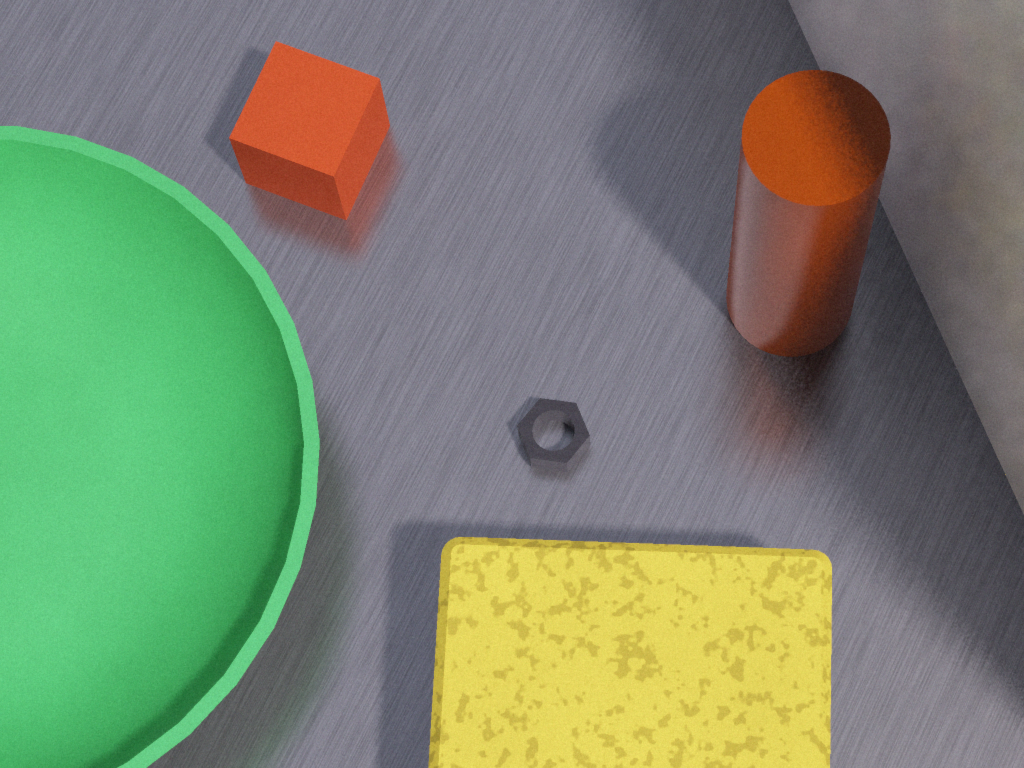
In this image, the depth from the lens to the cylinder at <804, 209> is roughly 17.4 inches.
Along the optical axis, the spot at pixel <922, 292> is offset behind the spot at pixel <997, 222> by 2.8 inches.
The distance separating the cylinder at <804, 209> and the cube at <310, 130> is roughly 4.6 inches.
